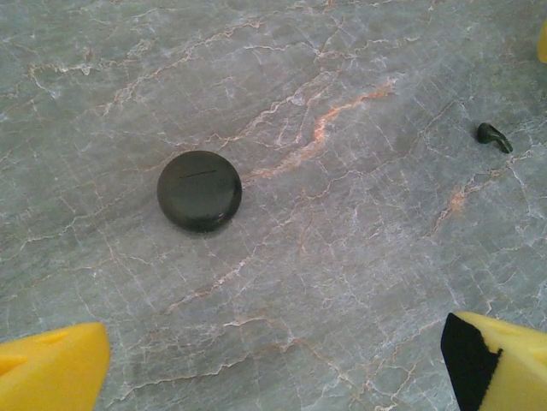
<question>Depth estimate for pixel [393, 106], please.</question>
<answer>approx. 257 mm</answer>
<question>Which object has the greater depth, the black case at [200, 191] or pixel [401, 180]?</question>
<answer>pixel [401, 180]</answer>
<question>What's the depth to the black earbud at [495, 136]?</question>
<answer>approx. 253 mm</answer>
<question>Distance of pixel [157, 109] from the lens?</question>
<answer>approx. 222 mm</answer>
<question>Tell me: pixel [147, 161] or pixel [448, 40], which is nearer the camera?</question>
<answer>pixel [147, 161]</answer>
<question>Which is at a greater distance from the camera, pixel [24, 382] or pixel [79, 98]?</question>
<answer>pixel [79, 98]</answer>
